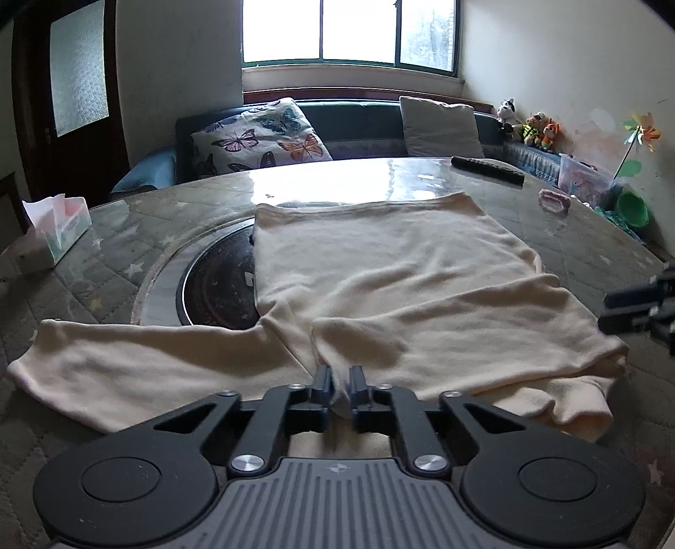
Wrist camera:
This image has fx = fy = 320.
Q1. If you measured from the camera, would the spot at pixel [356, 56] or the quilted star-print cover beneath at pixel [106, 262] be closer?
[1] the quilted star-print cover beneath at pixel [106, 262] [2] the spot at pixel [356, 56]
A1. 1

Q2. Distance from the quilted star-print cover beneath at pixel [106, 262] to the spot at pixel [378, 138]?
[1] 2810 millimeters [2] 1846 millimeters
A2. 2

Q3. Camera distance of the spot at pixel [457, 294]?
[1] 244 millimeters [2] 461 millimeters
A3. 1

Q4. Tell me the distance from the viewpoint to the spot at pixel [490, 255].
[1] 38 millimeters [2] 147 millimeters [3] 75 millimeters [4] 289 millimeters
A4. 4

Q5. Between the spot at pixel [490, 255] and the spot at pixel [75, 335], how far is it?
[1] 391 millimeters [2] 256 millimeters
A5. 1

